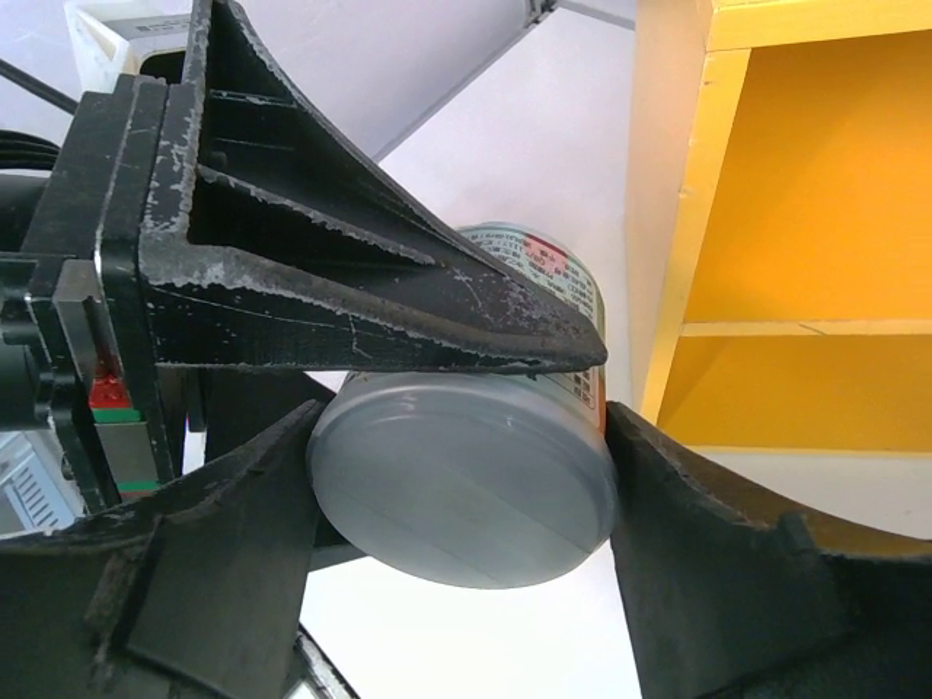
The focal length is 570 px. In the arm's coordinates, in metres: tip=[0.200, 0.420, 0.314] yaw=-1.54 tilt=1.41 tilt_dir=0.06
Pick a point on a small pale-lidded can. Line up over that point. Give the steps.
Small pale-lidded can: pixel (463, 479)
Where the gripper would land: (463, 413)
Offset right in the image ≈ 0.005 m
Offset up in the image ≈ -0.026 m
Image right, in the arm's axes = (cos(yaw), sin(yaw)) = (cos(-1.54), sin(-1.54)) = (0.031, -1.000)
Image up, in the arm's axes = (-sin(yaw), cos(yaw)) = (1.000, 0.031)
Move = offset right * image right + offset up * image up = 0.005 * (0.031, -1.000) + (-0.026) * (1.000, 0.031) = (-0.026, -0.006) m
Target = tip + move = (0.200, 0.420) + (-0.026, -0.006) = (0.174, 0.414) m
Length of the move = sqrt((-0.026)^2 + (-0.006)^2) = 0.027 m
Lined up already (within 0.02 m)? 0.027 >= 0.02, so no
